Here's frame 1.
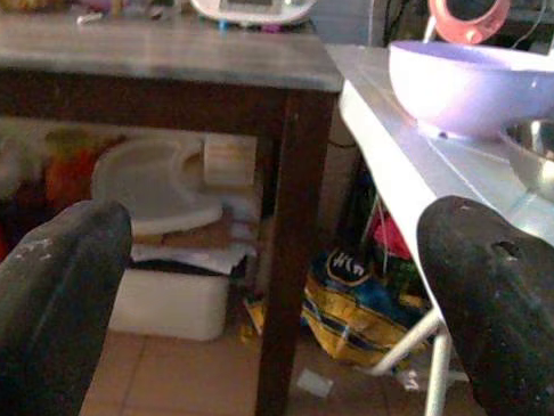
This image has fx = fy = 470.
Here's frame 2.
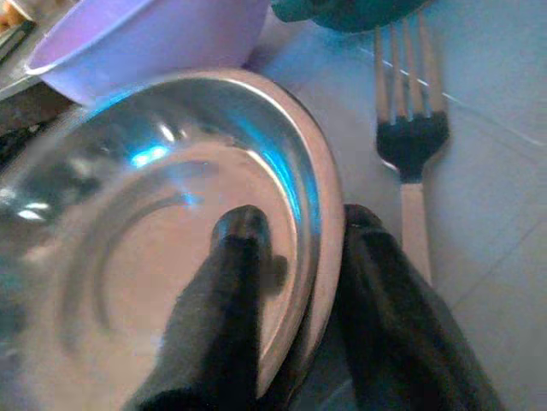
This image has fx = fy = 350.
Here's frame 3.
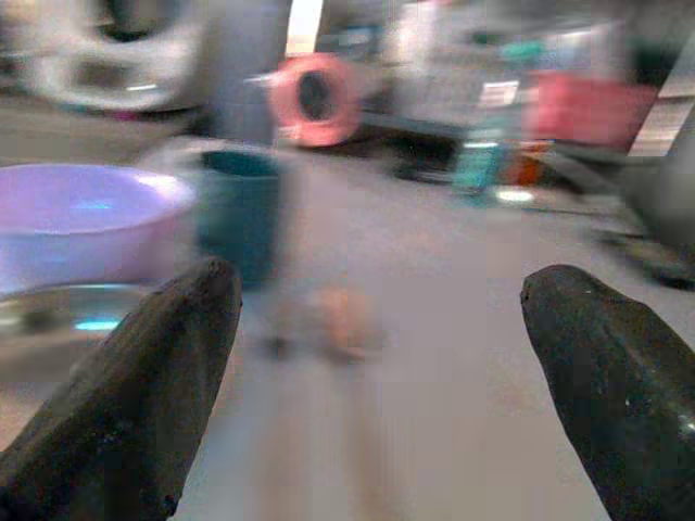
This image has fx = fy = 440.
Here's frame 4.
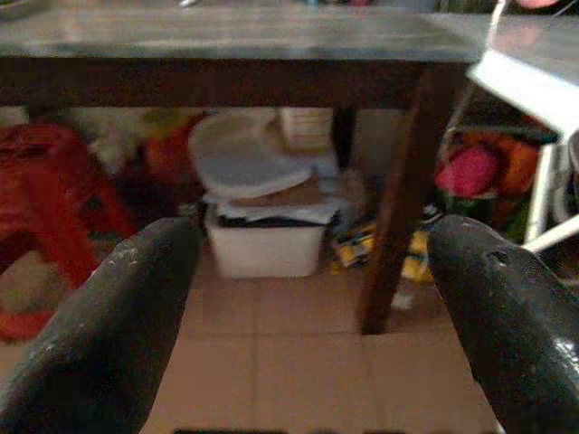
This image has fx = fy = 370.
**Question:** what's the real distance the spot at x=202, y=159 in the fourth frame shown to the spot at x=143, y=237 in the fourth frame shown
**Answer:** 942 mm

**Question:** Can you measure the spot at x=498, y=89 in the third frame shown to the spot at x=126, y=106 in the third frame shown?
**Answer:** About 623 mm, straight-line.

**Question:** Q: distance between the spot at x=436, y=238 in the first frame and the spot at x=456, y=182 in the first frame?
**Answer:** ~218 mm

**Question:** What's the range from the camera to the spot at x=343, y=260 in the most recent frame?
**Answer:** I'd say 1030 mm.

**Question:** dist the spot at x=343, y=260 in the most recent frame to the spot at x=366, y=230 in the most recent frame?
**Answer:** I get 110 mm.

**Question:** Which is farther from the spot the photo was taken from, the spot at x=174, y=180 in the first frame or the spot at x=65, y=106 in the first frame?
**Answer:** Farther: the spot at x=174, y=180 in the first frame

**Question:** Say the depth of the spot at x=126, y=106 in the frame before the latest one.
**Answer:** Somewhere near 779 mm.

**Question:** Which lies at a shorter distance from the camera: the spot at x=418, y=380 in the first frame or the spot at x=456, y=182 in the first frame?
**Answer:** Pretty sure it's the spot at x=456, y=182 in the first frame.

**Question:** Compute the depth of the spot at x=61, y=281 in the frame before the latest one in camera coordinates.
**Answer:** Estimated at 250 mm.

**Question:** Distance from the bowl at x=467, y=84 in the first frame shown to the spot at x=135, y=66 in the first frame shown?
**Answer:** It's about 393 mm.

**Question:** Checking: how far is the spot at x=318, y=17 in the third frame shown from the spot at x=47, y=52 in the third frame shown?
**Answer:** Looks like 499 mm.

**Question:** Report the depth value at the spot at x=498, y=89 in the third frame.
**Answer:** Roughly 568 mm from the viewpoint.

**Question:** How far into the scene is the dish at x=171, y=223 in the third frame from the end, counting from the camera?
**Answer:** 150 mm, roughly.

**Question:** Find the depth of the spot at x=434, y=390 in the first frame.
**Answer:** Roughly 730 mm.

